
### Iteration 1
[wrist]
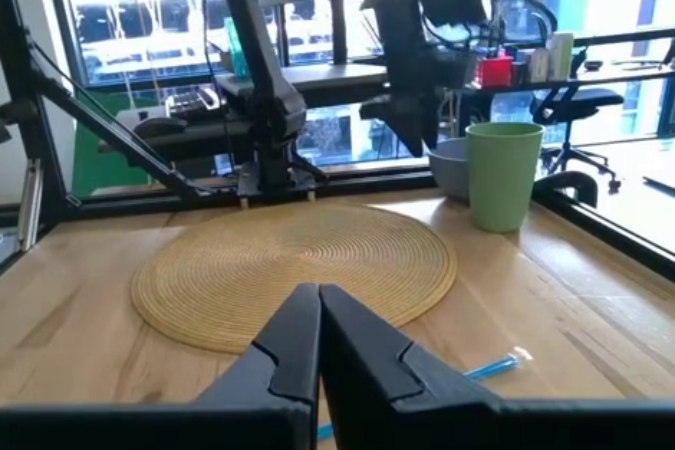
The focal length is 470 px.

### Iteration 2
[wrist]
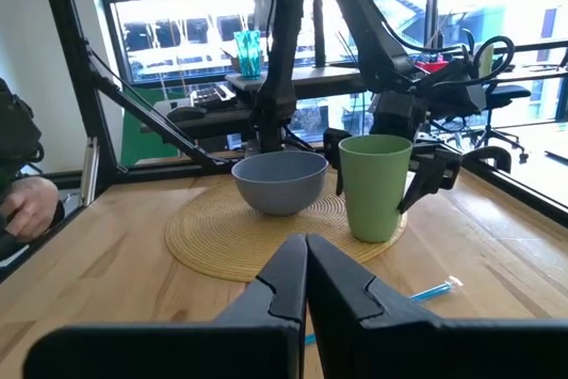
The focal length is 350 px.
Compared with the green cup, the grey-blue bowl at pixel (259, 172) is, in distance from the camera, farther.
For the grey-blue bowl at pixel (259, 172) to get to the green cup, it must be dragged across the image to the right.
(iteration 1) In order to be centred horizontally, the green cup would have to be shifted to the left.
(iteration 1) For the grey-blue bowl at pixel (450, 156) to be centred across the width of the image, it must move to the left.
